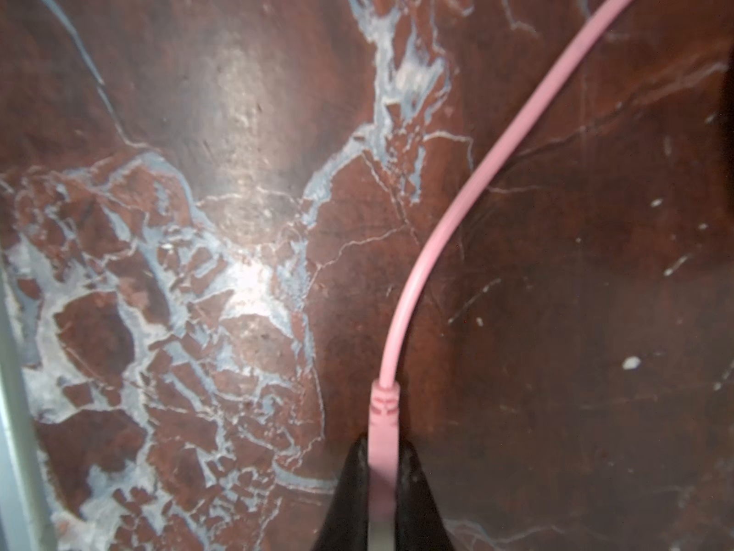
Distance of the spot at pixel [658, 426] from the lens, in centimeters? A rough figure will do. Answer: It's about 9 centimeters away.
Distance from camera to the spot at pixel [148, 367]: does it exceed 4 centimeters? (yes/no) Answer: yes
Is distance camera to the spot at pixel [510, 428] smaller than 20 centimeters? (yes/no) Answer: yes
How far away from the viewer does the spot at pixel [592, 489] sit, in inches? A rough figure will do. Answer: It's about 4 inches away.
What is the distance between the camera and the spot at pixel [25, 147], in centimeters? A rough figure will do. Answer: Roughly 8 centimeters.
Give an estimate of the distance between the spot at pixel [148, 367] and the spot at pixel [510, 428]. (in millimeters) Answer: Best guess: 110 millimeters.
